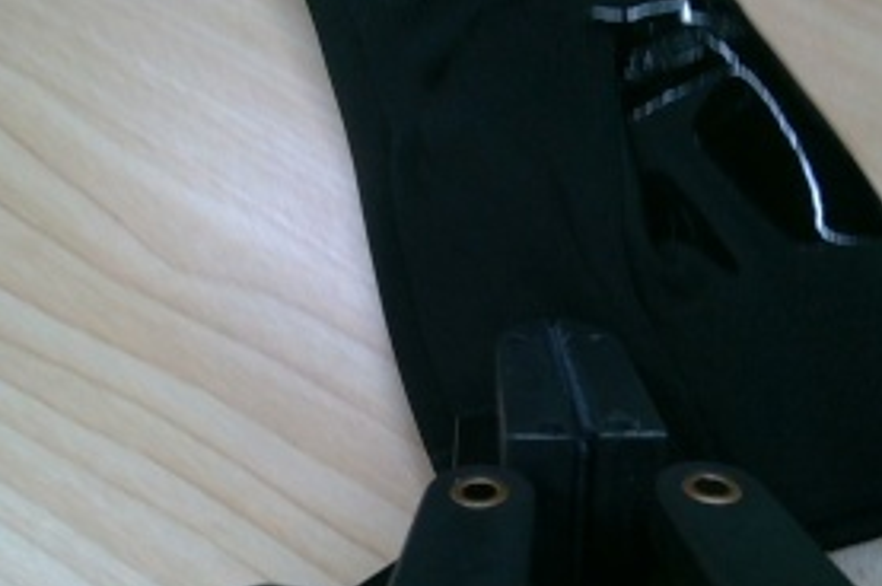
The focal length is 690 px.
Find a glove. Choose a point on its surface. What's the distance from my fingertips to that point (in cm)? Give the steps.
Where the fingertips would meet: pixel (547, 368), depth: about 11.2 cm
Glove: pixel (612, 183), depth: about 14.3 cm
Forward = object depth - fingertip depth = 14.3 - 11.2 = 3.1 cm
Right of the fingertips: about 1.6 cm
Down from the fingertips: about -3.6 cm
Distance = sqrt(forward^2 + right^2 + down^2) = sqrt(3.1^2 + 1.6^2 + (-3.6)^2) = 5.0 cm
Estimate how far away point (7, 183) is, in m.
0.146
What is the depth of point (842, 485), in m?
0.104
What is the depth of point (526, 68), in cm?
16.2
